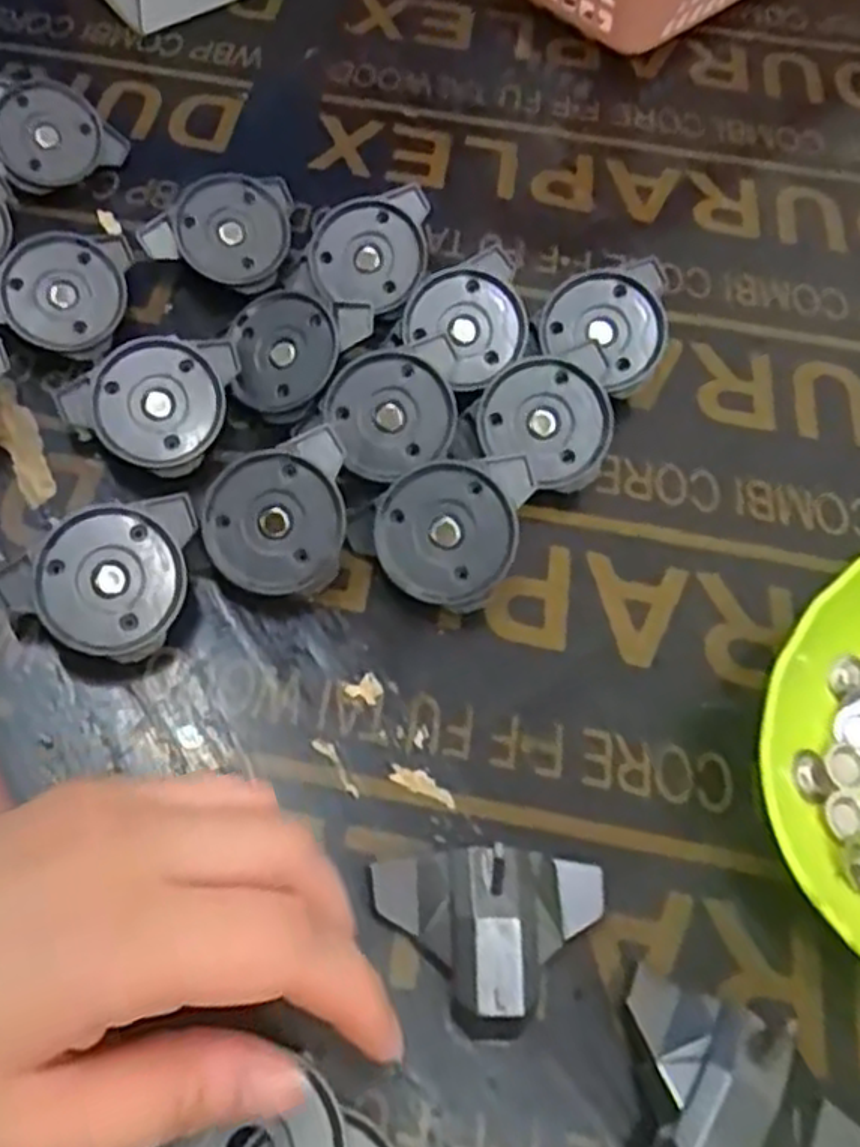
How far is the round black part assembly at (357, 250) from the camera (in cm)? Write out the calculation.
Endpoints: (297, 262), (427, 262)
Physical size ≈ 4.8 cm
Apparent size = 427 - 297 = 130 px
Focal length ≈ 930 px
Depth = focal length × physical size / apparent size = 930 × 4.8 / 130 = 34.3 cm
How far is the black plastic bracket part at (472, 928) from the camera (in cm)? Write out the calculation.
Endpoints: (371, 908), (605, 908)
Physical size ≈ 5.8 cm
Apparent size = 605 - 371 = 234 px
Depth = focal length × physical size / apparent size = 930 × 5.8 / 234 = 23.1 cm
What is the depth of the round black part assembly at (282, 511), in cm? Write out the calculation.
Endpoints: (308, 429), (308, 597)
Physical size ≈ 5.2 cm
Apparent size = 597 - 429 = 168 px
Depth = focal length × physical size / apparent size = 930 × 5.2 / 168 = 28.8 cm
